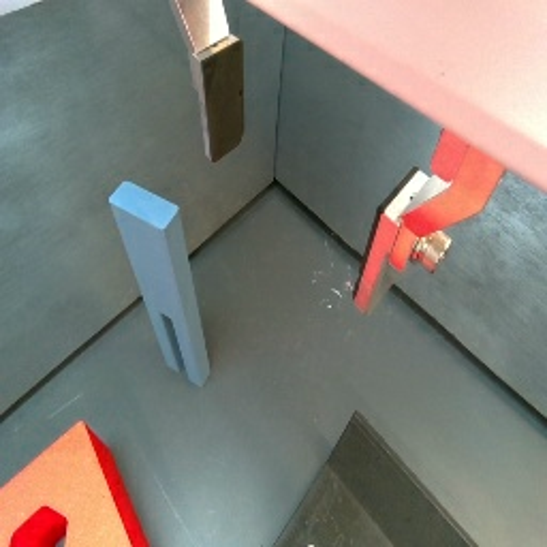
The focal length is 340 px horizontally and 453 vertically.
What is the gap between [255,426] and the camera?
0.279 m

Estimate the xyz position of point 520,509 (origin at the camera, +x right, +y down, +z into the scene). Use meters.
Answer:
(0.191, 0.132, 0.251)

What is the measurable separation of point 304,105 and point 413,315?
212mm

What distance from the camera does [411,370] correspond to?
303mm

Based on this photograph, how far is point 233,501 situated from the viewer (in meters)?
0.253

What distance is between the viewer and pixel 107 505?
207mm

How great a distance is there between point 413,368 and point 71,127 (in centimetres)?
34.8

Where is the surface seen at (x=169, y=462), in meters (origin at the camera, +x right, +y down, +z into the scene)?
(-0.077, 0.112, 0.266)

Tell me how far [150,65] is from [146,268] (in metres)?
0.192

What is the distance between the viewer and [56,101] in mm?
289

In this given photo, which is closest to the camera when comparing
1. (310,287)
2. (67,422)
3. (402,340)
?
(67,422)

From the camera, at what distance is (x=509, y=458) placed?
26.8 cm

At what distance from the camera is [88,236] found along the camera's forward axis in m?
0.305

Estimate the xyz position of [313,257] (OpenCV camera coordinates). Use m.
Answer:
(0.050, -0.015, 0.364)

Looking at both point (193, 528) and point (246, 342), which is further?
point (246, 342)

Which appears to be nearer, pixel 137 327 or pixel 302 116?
pixel 137 327

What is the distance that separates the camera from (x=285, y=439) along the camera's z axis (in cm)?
27.5

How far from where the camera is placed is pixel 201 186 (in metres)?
0.359

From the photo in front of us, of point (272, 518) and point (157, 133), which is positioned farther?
point (157, 133)

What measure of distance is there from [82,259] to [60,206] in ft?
0.128

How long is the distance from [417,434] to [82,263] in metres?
0.314

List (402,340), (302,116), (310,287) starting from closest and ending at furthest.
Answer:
1. (402,340)
2. (310,287)
3. (302,116)

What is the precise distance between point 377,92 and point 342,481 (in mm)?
280
